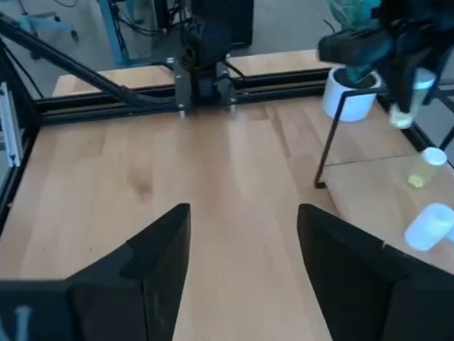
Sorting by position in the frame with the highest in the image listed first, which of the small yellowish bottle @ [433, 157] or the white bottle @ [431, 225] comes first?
The small yellowish bottle

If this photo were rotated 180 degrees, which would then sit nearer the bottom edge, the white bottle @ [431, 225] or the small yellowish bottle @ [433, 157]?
The small yellowish bottle

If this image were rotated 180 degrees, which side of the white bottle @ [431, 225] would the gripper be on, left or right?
Right

